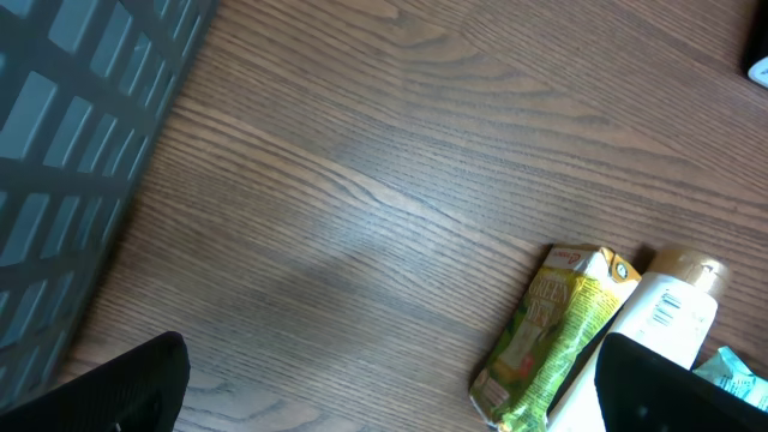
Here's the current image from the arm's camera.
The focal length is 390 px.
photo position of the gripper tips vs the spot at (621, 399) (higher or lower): Higher.
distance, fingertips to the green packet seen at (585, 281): 7.6 in.
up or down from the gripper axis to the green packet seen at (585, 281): Down.
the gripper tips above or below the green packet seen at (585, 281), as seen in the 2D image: Below.
